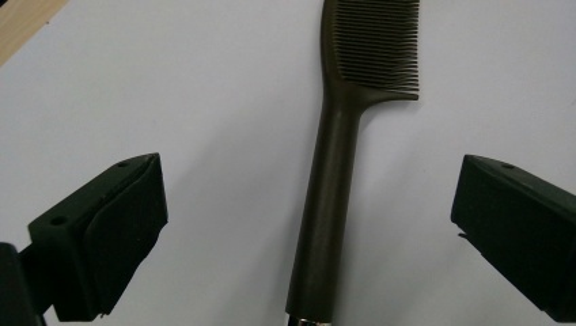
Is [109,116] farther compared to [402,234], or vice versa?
[109,116]

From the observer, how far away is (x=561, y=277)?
0.202ft

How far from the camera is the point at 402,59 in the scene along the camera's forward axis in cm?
15.1

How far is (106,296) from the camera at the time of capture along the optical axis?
0.210 ft

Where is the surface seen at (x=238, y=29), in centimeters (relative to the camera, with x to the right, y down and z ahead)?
(-3.0, -8.2, 17.9)

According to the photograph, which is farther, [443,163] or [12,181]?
[12,181]

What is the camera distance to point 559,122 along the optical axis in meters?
0.131

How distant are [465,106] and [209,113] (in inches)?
5.18

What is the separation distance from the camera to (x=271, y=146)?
0.153 metres

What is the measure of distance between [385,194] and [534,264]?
7.1 cm

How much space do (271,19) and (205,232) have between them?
12.9cm

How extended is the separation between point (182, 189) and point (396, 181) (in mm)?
108

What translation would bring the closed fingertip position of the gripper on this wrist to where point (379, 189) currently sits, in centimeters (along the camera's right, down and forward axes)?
(3.3, 1.0, 2.6)

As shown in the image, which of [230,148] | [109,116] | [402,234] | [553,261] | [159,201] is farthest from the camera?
[109,116]

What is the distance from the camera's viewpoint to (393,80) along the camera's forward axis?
0.482ft

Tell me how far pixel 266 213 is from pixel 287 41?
0.099 meters

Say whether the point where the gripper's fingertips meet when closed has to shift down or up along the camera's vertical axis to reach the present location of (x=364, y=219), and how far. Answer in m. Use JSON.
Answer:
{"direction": "down", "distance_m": 0.024}

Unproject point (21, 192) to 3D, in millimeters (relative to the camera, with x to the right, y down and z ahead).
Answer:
(-159, 17, 174)

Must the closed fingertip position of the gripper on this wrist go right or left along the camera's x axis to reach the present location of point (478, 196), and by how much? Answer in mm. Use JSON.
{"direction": "right", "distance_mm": 43}

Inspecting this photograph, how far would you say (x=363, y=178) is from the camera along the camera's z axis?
0.460 feet

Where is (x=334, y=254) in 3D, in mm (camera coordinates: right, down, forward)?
(19, 37, 121)

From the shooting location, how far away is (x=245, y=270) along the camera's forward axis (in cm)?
13.8

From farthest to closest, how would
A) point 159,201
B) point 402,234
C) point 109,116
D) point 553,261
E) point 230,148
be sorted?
1. point 109,116
2. point 230,148
3. point 402,234
4. point 159,201
5. point 553,261

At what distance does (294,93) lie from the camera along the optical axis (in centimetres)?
16.0

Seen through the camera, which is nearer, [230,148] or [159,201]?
[159,201]

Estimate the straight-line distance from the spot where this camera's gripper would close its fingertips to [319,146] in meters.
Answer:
0.029

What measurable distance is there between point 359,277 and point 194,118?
0.390 ft
